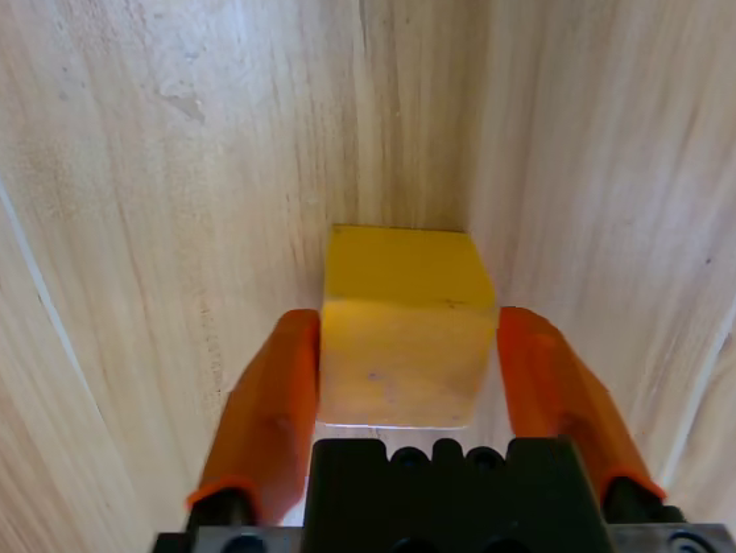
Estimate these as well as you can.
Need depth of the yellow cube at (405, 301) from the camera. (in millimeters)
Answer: 116 millimeters.
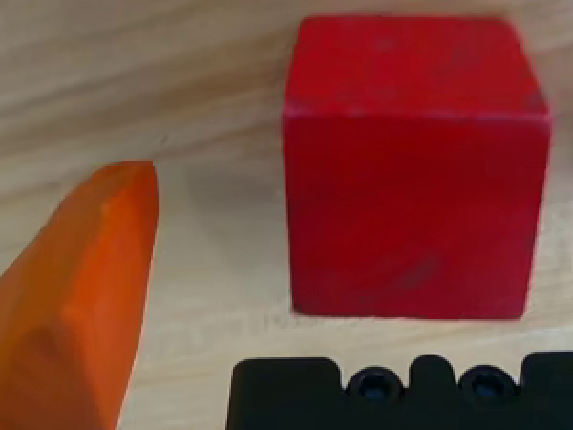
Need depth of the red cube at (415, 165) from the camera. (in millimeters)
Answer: 110 millimeters.
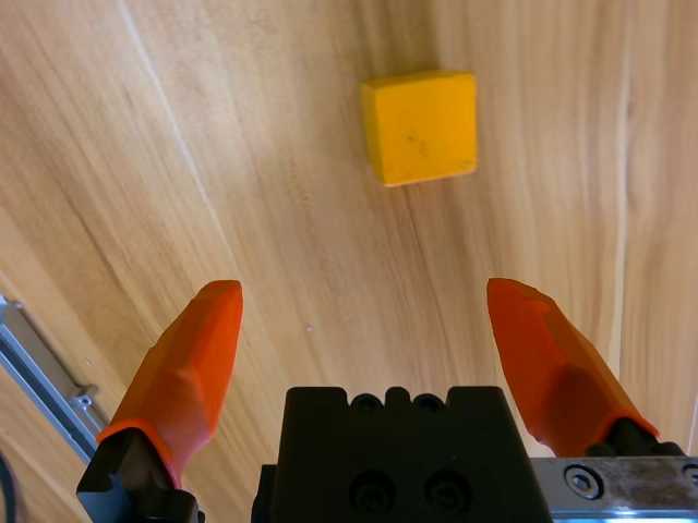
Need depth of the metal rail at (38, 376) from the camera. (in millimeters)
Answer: 226 millimeters.
